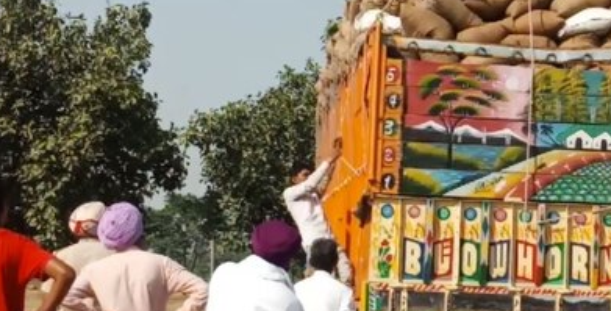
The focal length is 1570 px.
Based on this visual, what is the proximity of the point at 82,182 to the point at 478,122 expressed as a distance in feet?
50.4

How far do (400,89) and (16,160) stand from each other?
16.0 meters

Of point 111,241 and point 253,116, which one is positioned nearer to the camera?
point 111,241

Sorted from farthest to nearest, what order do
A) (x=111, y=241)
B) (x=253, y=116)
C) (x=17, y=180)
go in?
(x=253, y=116), (x=17, y=180), (x=111, y=241)

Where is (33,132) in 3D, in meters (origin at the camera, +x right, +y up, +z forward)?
(-4.35, 0.37, 25.28)

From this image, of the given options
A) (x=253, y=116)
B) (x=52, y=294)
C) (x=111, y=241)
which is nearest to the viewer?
(x=52, y=294)

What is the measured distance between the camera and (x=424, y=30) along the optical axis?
10975 mm

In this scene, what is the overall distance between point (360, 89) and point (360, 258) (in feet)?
4.33

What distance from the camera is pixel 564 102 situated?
10.7 m

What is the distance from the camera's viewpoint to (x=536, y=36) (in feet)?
36.6

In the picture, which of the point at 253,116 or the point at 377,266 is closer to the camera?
the point at 377,266

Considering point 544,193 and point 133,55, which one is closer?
point 544,193

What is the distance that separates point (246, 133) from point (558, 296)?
919 inches

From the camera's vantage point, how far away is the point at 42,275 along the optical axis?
648 cm

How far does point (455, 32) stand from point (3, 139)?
50.8 ft

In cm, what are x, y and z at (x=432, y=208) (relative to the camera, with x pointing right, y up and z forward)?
(85, -36, 1051)

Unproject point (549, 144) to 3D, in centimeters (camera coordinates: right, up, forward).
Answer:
(166, 8, 1064)

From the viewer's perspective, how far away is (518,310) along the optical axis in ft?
34.5

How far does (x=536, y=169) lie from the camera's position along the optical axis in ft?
34.8

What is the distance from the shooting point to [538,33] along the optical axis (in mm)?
11199

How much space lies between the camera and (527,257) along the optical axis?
34.5 ft

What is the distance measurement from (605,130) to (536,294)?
1.23 meters

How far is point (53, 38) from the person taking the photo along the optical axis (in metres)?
26.2
